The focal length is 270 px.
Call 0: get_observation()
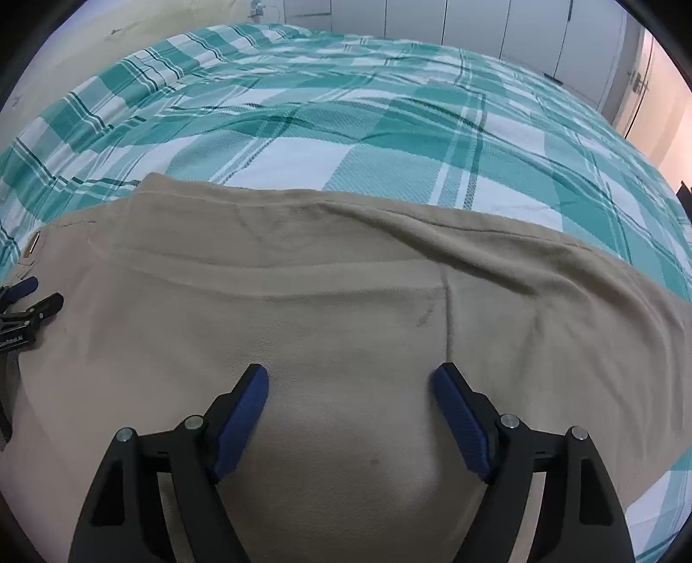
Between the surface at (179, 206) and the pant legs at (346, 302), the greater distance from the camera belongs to the surface at (179, 206).
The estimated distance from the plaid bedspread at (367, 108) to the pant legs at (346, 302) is 23.5 centimeters.
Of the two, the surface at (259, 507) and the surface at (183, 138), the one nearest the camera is the surface at (259, 507).
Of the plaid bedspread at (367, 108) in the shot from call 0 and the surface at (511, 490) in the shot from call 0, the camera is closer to the surface at (511, 490) in the shot from call 0.
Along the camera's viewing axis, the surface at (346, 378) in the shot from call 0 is 10.7 centimeters out.
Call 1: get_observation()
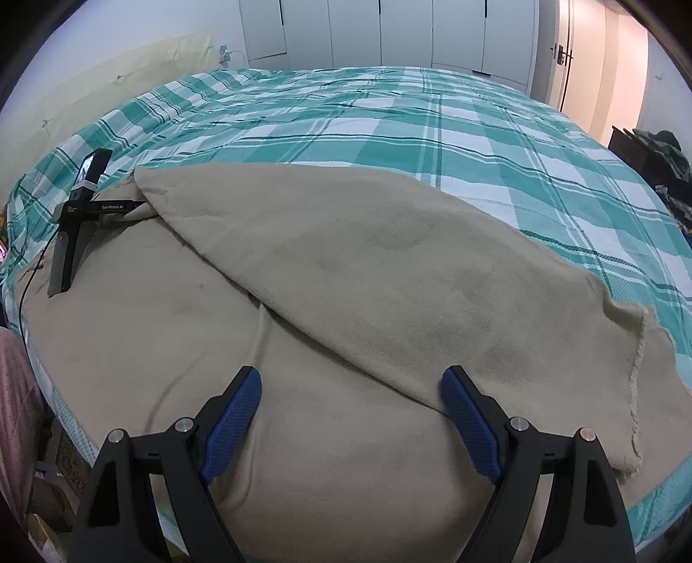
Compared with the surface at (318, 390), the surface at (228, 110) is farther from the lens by 46.2 centimeters.
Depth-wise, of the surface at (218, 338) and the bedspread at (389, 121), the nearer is the surface at (218, 338).
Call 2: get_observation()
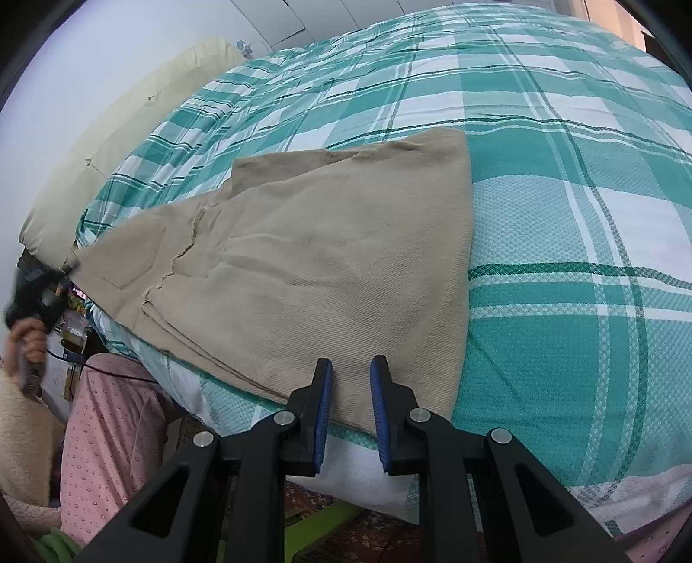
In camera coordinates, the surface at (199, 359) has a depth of 18.5 centimeters.
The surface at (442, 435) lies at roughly 6.9 centimeters from the camera.
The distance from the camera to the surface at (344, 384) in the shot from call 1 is 13.7 centimeters.
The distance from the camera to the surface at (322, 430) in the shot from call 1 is 12.1 centimeters.
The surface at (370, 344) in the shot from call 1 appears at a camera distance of 14.5 centimeters.
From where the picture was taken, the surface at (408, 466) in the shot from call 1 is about 10.8 centimeters away.
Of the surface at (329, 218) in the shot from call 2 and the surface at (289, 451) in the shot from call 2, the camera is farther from the surface at (329, 218) in the shot from call 2.
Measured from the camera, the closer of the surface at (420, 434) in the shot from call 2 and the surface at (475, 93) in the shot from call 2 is the surface at (420, 434) in the shot from call 2.
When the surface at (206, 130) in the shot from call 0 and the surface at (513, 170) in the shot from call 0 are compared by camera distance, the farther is the surface at (206, 130) in the shot from call 0.
